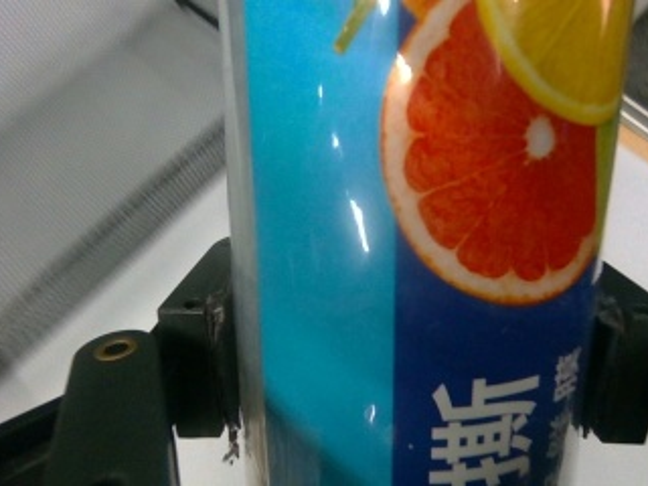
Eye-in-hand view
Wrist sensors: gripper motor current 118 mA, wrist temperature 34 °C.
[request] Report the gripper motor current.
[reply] The gripper motor current is 118 mA.
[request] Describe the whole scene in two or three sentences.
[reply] A glossy container in light and dark blue fills the middle of the view, with red and yellow citrus slices and white Chinese characters printed on it. Black gripper parts press against it from both sides. Behind it are a white surface and a grey, mesh-like material at the upper left.
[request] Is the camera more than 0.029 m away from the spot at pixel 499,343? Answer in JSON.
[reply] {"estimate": true}
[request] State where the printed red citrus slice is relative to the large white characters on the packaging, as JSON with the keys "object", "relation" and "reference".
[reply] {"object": "red citrus slice", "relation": "above", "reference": "large white characters"}
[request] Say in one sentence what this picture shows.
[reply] A dark gripper is holding a shiny blue container decorated with citrus slices and white Chinese characters.
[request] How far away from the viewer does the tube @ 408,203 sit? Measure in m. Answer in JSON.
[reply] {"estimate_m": 0.048}
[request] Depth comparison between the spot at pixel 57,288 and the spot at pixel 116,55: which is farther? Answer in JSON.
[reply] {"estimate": "spot at pixel 116,55"}
